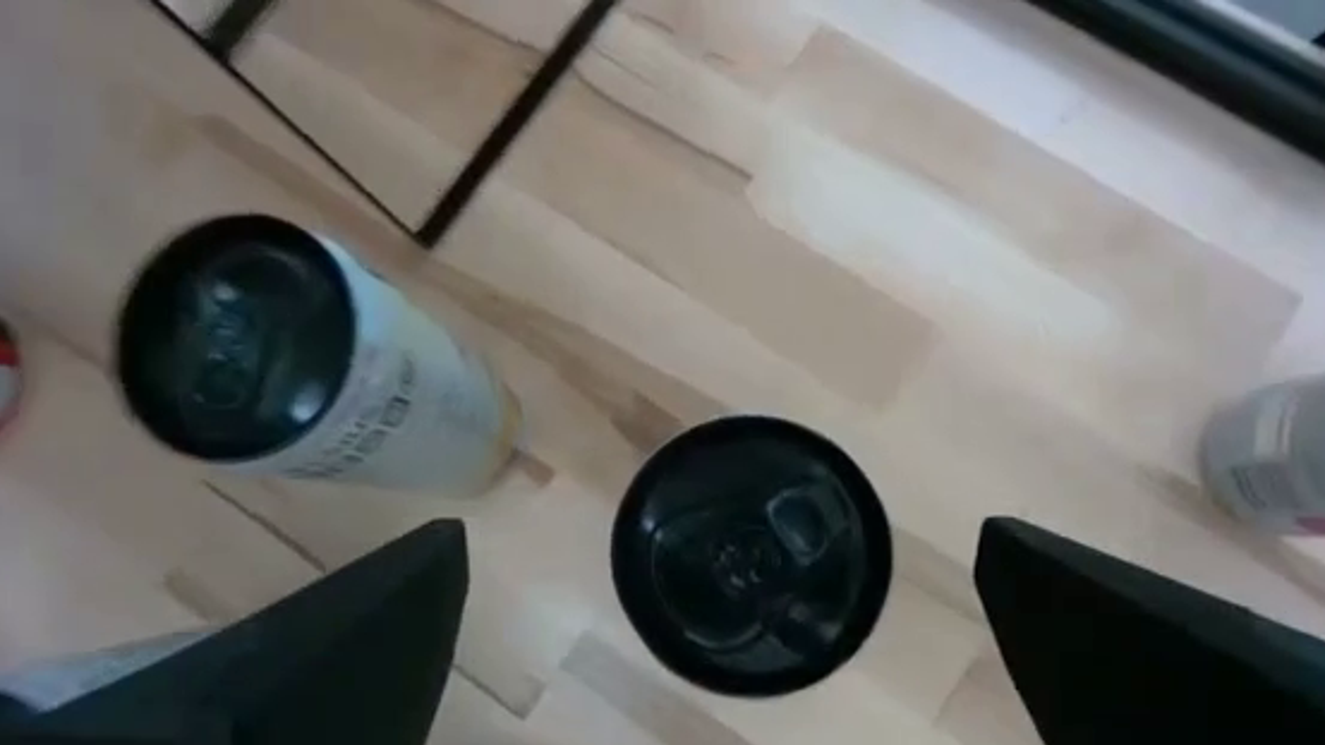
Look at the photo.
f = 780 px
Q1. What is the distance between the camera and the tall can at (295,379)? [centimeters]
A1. 16.2 cm

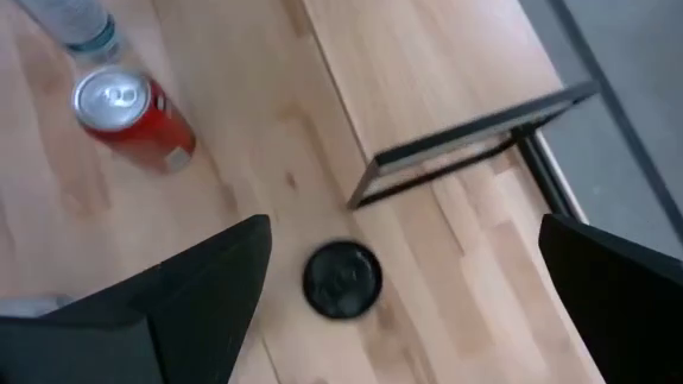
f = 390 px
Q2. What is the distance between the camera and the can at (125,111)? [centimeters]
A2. 29.1 cm

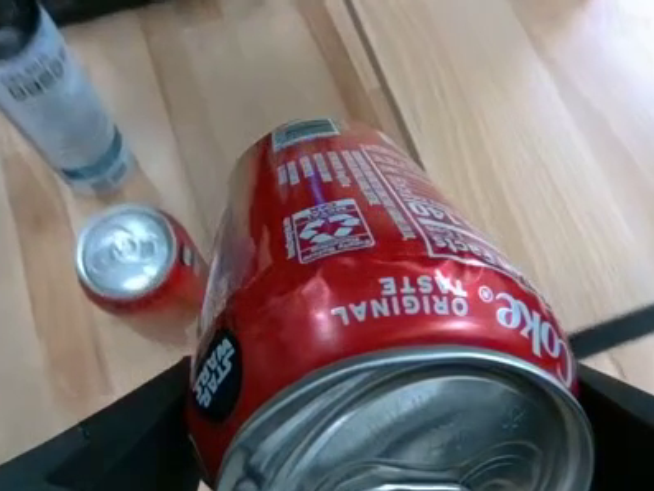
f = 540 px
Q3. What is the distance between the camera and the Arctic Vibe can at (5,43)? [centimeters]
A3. 28.4 cm

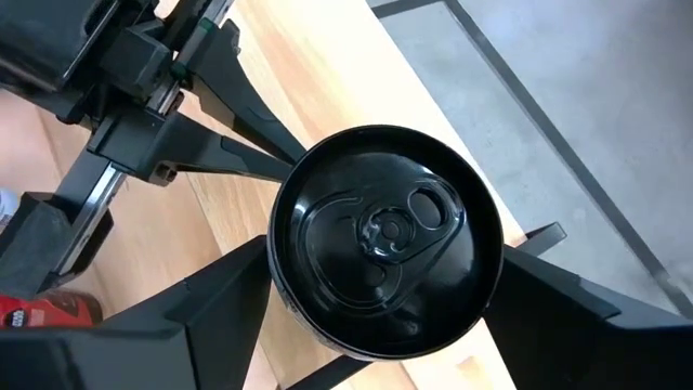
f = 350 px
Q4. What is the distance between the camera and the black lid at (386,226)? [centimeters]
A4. 8.7 cm

